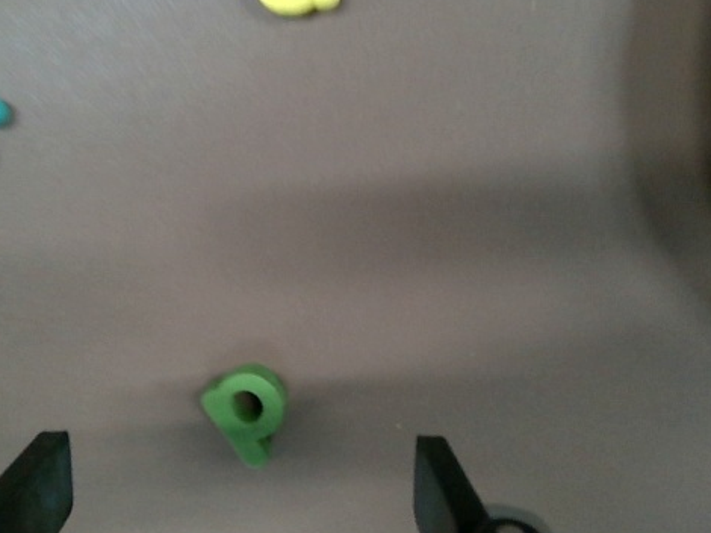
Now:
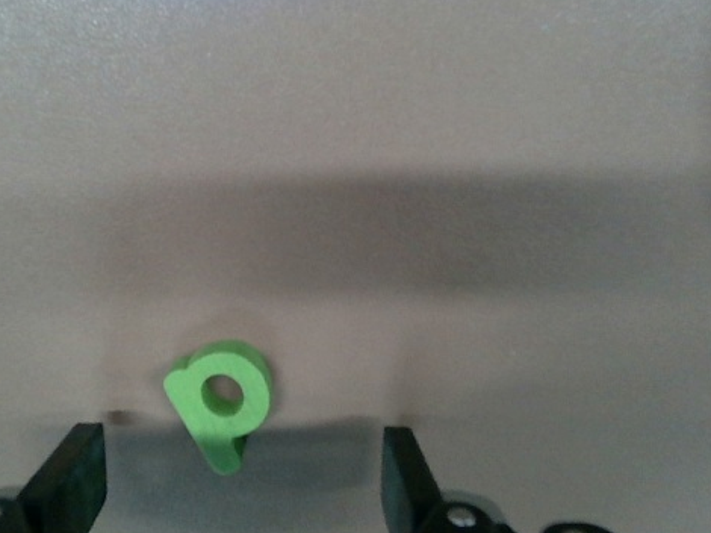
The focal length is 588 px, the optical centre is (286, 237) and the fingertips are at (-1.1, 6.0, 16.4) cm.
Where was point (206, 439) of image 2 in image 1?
[237, 442]
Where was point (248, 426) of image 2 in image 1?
[269, 430]
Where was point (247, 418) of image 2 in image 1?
[267, 423]
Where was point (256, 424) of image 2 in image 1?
[275, 427]
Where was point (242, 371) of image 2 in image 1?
[260, 387]
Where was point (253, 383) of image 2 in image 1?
[269, 396]
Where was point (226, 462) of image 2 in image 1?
[255, 460]
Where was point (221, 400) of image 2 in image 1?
[246, 409]
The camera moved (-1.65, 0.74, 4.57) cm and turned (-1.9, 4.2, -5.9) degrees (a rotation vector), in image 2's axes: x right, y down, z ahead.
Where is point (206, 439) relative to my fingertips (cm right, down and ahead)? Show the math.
Same point in image 1: (237, 442)
Lens distortion: small
Without the rotation = (237, 442) rotated by (1.9, -4.2, 5.9) degrees = (174, 414)
Disparity in x = 174 - 206 = -32 px
Pixels from centre = 174 - 286 = -112 px
Depth = (focal length * move right - pixels from centre * move ahead) / disparity = (588 * (-1.65) - (-112) * 4.57) / (-32) = (-970.2 - (-511.84)) / (-32) = -458.36 / (-32) = 14.3 cm
Right of the camera = (x - centre x) * depth / focal length = (206 - 286) * 14.3 / 588 = -1.9 cm
Down from the camera = (y - centre y) * depth / focal length = (439 - 237) * 14.3 / 588 = 4.9 cm
Offset = (right, down, depth) - fingertips = (-1.9, 4.9, 14.3) - (-1.1, 6.0, 16.4) = (-0.8, -1.1, -2.1) cm
Would closing now pinch that exact spot? maybe
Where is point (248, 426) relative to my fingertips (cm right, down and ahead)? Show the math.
Same point in image 1: (269, 430)
Lens distortion: small
Without the rotation = (269, 430) rotated by (1.9, -4.2, 5.9) degrees = (207, 405)
Disparity in x = 207 - 248 = -41 px
Pixels from centre = 207 - 286 = -79 px
Depth = (focal length * move right - pixels from centre * move ahead) / disparity = (588 * (-1.65) - (-79) * 4.57) / (-41) = (-970.2 - (-361.03)) / (-41) = -609.17 / (-41) = 14.9 cm
Right of the camera = (x - centre x) * depth / focal length = (248 - 286) * 14.9 / 588 = -1.0 cm
Down from the camera = (y - centre y) * depth / focal length = (426 - 237) * 14.9 / 588 = 4.8 cm
Offset = (right, down, depth) - fingertips = (-1.0, 4.8, 14.9) - (-1.1, 6.0, 16.4) = (0.1, -1.2, -1.5) cm
Would closing now pinch that exact spot? maybe
